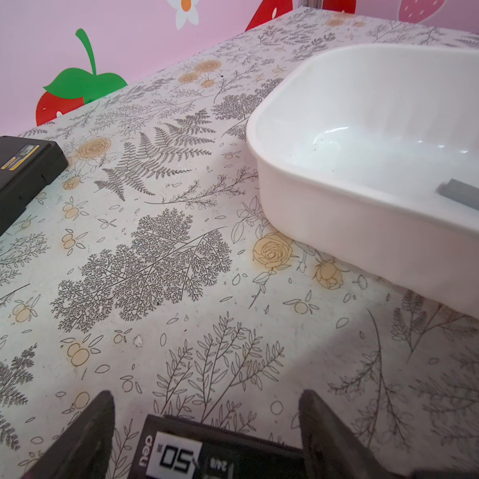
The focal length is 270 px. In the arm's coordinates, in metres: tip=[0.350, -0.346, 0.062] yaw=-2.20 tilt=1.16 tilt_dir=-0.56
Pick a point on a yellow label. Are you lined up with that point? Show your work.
Yellow label: at (29, 148)
Spot straight below the gripper: (223, 429)
Offset right in the image ≈ -0.186 m
Offset up in the image ≈ 0.231 m
Image right, in the arm's axes = (cos(yaw), sin(yaw)) = (cos(-2.20), sin(-2.20)) = (-0.589, -0.808)
Image up, in the arm's axes = (-sin(yaw), cos(yaw)) = (0.808, -0.589)
Move = offset right × image right + offset up × image up = -0.186 × (-0.589, -0.808) + 0.231 × (0.808, -0.589) = (0.296, 0.014) m
Target = tip + move = (0.350, -0.346) + (0.296, 0.014) = (0.646, -0.332) m
Length of the move = √(0.296² + 0.014²) = 0.296 m
Lined up (within 0.02 m)? 0.296 ≥ 0.02, so no
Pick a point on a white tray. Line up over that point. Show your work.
White tray: at (383, 120)
Spot straight below the gripper: (223, 429)
Offset right in the image ≈ 0.149 m
Offset up in the image ≈ 0.203 m
Image right, in the arm's axes = (cos(yaw), sin(yaw)) = (cos(-2.20), sin(-2.20)) = (-0.589, -0.808)
Image up, in the arm's axes = (-sin(yaw), cos(yaw)) = (0.808, -0.589)
Move = offset right × image right + offset up × image up = 0.149 × (-0.589, -0.808) + 0.203 × (0.808, -0.589) = (0.076, -0.240) m
Target = tip + move = (0.350, -0.346) + (0.076, -0.240) = (0.426, -0.586) m
Length of the move = √(0.076² + (-0.240)²) = 0.252 m
Lined up before the move (within 0.02 m)? 0.252 ≥ 0.02, so no
